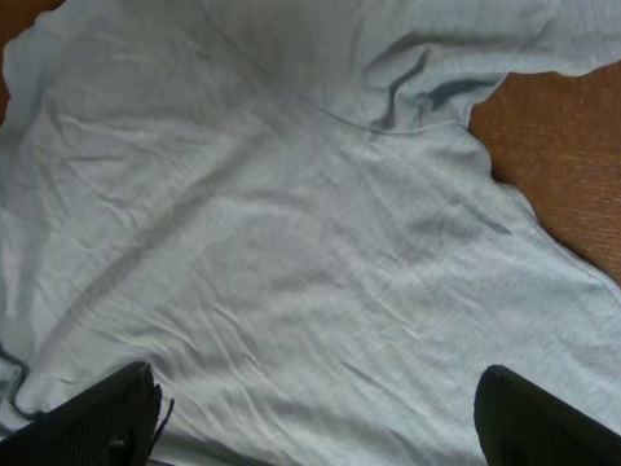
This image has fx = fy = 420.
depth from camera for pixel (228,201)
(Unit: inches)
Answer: Its depth is about 10.1 inches.
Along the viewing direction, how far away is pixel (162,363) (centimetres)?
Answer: Pixel (162,363) sits about 27.6 centimetres away.
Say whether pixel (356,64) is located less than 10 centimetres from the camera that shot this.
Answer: Nope
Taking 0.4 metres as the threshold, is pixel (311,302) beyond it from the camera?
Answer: Nope
